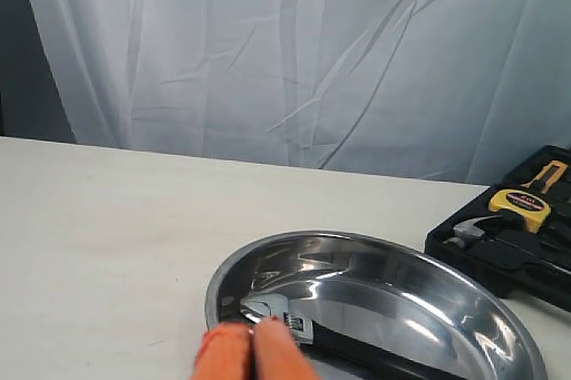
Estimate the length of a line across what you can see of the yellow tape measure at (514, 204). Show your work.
True size ≈ 5.8 cm
Opposite edges: (496, 194), (544, 220)
Apparent size = √((544 − 496)² + (220 − 194)²) = 55 px
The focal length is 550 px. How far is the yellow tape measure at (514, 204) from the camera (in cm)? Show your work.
Distance from the camera = focal length × true size / apparent size = 550 × 5.8 / 55 = 58.0 cm
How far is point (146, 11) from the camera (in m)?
0.71
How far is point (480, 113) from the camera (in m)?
0.81
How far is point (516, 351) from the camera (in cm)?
40.4
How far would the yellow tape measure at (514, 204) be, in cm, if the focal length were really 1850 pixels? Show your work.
Distance from the camera = focal length × true size / apparent size = 1850 × 5.8 / 55 = 195.1 cm
